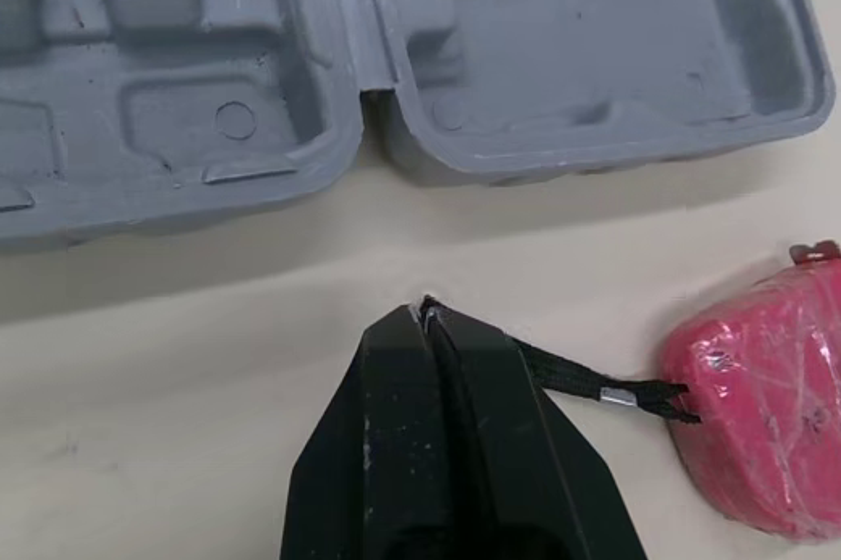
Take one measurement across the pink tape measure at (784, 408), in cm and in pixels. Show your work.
Physical span ≈ 5.9 cm
Edges: (738, 295), (837, 536)
Span in pixels = sqrt((837 - 738)^2 + (536 - 295)^2) = 261 px
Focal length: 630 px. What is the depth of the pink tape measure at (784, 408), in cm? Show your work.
Distance from the camera = focal length * physical span / span in pixels = 630 * 5.9 / 261 = 14.2 cm
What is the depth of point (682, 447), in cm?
14.6
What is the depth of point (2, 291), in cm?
10.6
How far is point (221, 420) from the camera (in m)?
0.116
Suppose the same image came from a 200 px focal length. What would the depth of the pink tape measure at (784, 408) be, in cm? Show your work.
Distance from the camera = focal length * physical span / span in pixels = 200 * 5.9 / 261 = 4.5 cm
